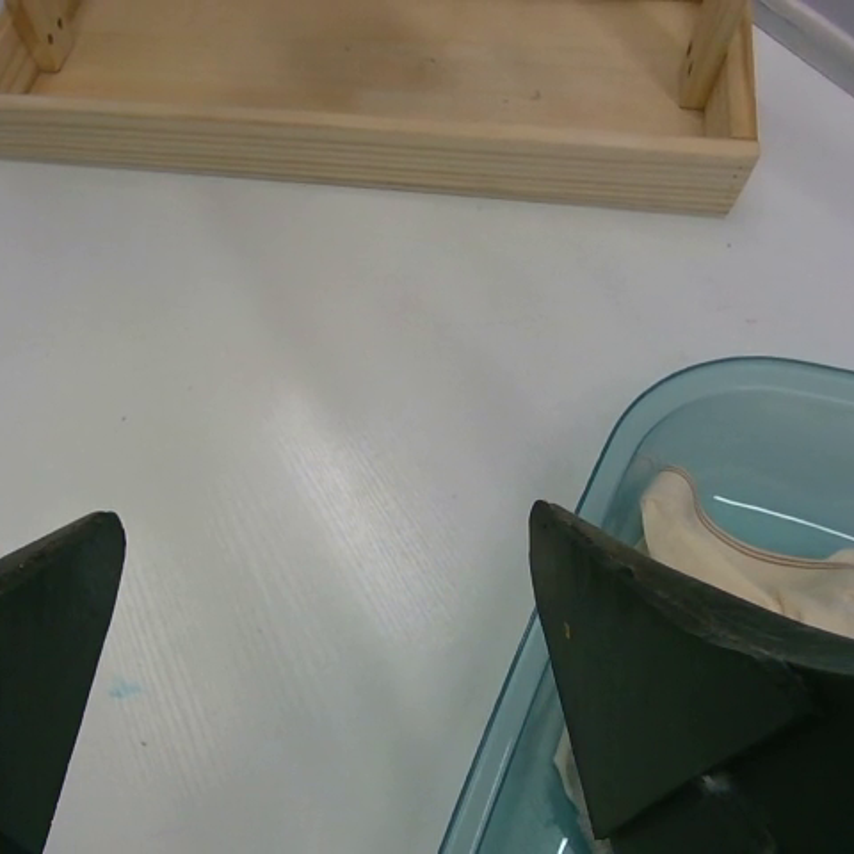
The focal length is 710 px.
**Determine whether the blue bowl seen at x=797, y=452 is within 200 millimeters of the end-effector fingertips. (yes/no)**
No

